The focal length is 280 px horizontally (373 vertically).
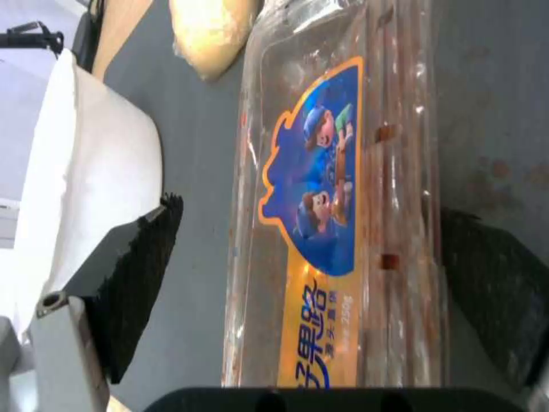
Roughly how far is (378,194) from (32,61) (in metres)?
0.974

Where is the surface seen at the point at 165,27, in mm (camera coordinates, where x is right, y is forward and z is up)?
(-140, 349, 171)

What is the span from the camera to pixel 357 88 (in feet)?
0.368

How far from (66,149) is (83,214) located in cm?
3.9

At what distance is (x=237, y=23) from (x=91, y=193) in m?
0.153

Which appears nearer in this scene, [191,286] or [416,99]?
[416,99]

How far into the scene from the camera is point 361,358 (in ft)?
0.315

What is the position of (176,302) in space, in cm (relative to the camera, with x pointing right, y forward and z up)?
(-8.9, 24.8, -6.5)

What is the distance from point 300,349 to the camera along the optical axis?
0.113m

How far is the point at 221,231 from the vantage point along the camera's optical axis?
219mm

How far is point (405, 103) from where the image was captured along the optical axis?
0.100m

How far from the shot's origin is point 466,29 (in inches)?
4.83

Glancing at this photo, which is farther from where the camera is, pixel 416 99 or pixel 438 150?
pixel 438 150

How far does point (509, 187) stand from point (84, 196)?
26.5cm

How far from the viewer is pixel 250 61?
0.160 meters

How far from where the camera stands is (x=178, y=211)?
4.81 inches

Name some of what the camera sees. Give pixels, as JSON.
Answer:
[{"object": "clear plastic tray", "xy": [319, 199]}]

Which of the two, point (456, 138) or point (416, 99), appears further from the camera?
point (456, 138)
